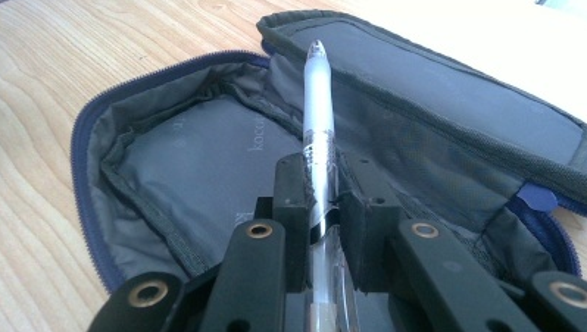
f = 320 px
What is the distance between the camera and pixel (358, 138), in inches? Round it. 7 inches
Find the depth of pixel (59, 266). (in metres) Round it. 0.16 metres
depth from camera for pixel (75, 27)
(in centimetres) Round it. 28 centimetres
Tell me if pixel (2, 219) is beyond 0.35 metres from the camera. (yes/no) no
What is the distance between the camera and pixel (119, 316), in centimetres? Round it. 5 centimetres
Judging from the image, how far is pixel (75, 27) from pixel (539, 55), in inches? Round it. 15 inches
